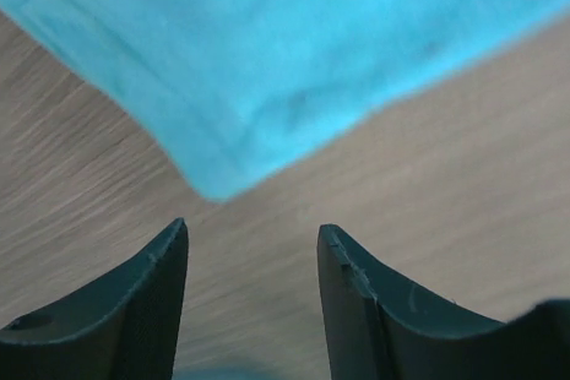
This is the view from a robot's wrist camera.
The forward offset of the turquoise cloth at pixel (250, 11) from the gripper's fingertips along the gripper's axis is eight centimetres.
